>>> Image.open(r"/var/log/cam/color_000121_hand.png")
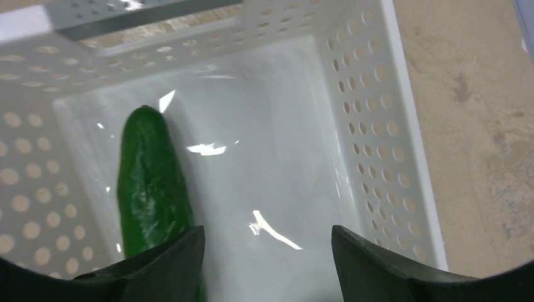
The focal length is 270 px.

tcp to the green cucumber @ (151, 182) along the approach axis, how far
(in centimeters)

2.5

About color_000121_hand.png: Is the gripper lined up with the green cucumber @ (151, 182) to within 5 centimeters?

no

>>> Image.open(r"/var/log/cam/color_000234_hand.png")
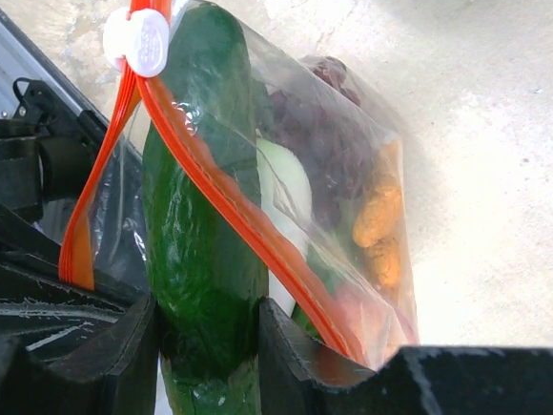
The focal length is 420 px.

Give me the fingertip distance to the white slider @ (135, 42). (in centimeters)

8.6

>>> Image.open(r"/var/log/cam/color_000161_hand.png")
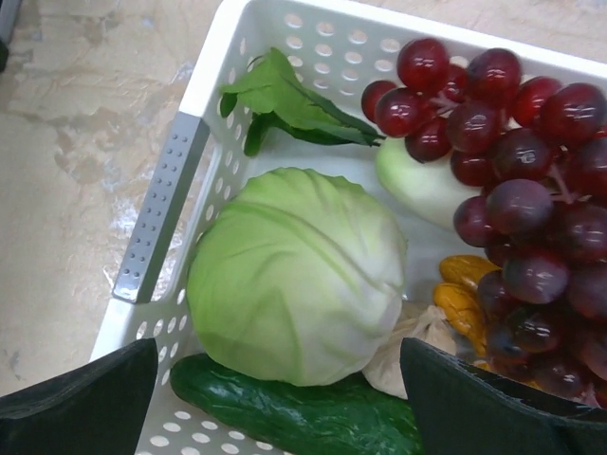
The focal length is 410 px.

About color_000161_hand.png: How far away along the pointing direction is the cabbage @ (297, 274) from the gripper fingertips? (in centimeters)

1.6

